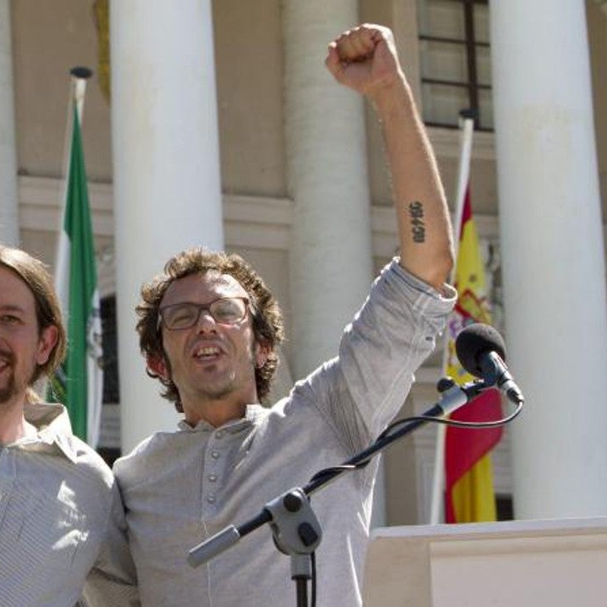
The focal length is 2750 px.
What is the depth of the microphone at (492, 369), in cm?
485.5
